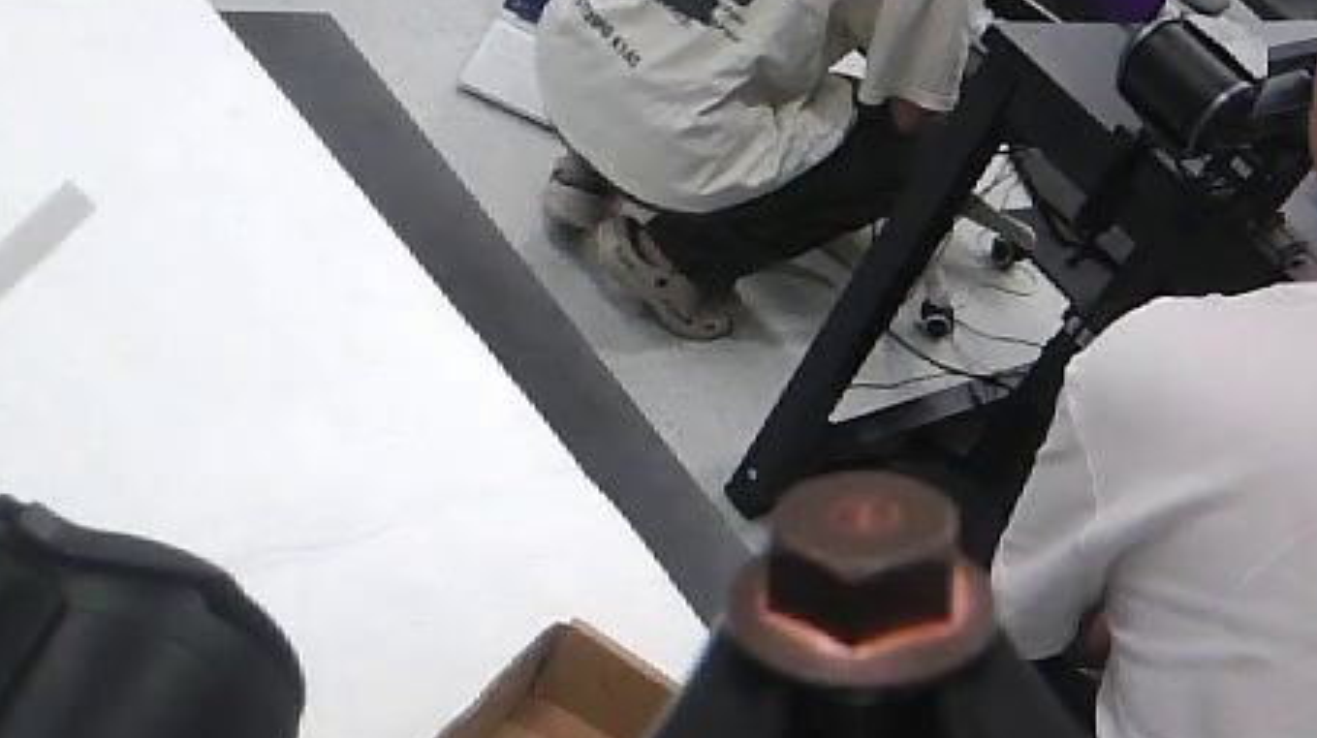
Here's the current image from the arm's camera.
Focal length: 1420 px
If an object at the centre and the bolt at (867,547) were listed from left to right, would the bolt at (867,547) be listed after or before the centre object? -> after
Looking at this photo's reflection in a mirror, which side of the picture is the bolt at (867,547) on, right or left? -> left
